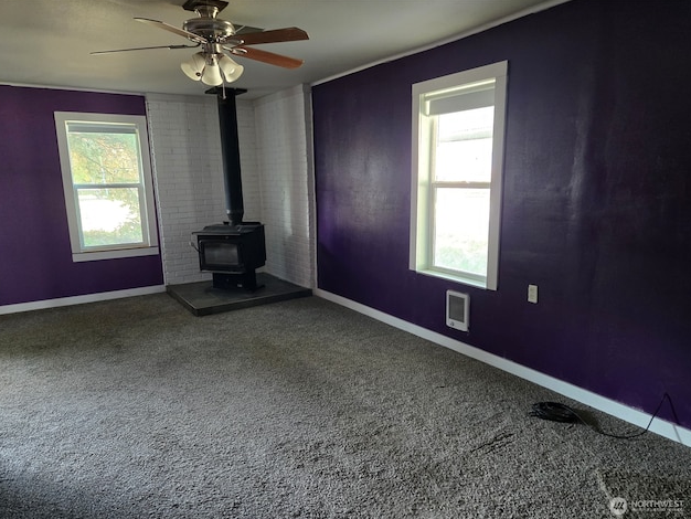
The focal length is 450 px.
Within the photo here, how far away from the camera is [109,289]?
5.23 m

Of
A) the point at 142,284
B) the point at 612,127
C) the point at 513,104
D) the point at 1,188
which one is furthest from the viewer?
the point at 142,284

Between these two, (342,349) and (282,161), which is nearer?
(342,349)

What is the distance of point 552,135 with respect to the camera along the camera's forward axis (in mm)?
2698

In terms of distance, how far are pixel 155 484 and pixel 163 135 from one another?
14.0 feet

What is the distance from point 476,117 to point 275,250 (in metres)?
3.39

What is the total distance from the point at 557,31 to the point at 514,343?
198 centimetres

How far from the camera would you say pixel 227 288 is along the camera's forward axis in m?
5.23

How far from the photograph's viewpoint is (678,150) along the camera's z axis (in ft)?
7.12

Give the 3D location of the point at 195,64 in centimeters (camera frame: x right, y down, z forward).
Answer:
(-84, -110, 252)

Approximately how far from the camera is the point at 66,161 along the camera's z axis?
188 inches

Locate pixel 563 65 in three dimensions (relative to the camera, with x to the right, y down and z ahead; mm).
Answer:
(1263, -1122, 2606)

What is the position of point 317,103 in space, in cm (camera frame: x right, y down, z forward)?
(-30, -167, 480)

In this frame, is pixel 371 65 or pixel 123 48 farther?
pixel 371 65

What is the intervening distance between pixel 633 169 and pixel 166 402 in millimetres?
3020

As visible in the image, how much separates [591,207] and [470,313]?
119 cm

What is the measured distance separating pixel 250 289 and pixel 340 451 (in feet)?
10.0

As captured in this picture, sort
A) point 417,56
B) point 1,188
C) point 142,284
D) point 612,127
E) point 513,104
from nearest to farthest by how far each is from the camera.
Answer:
point 612,127 < point 513,104 < point 417,56 < point 1,188 < point 142,284

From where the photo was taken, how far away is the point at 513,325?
311 centimetres

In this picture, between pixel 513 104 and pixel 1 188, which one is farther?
pixel 1 188

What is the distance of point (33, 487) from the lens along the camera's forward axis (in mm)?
2050

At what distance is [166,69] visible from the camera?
398 centimetres

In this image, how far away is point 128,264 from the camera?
17.4 ft
